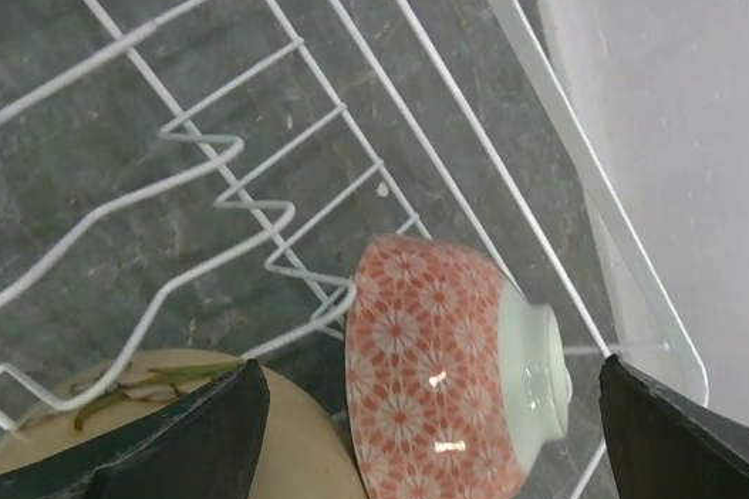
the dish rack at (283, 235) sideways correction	Left by 66 mm.
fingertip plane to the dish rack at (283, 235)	114 mm.
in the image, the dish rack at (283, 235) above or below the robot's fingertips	Above.
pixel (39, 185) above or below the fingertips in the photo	Above.
